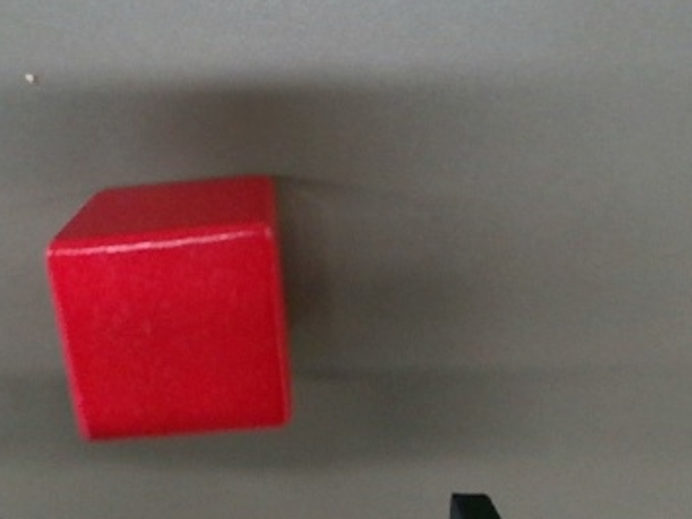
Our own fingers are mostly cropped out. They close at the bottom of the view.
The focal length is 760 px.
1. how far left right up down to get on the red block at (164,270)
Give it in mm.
13 millimeters left; 52 millimeters up
